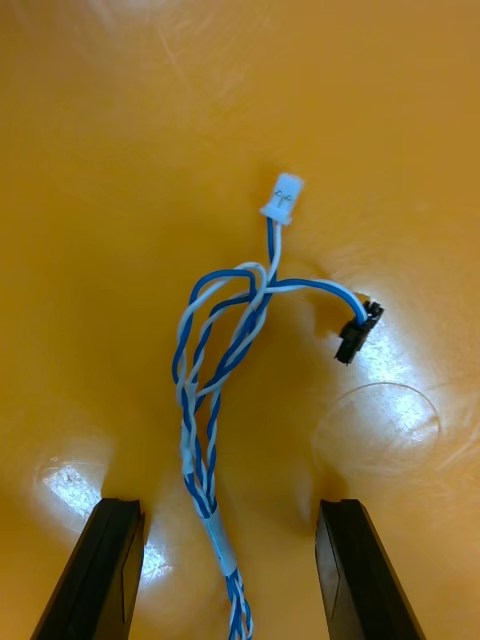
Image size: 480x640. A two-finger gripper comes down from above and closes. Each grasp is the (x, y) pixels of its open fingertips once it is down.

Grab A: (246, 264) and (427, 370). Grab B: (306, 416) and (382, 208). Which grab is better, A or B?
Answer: B

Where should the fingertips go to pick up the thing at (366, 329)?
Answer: [[329, 234], [329, 391]]

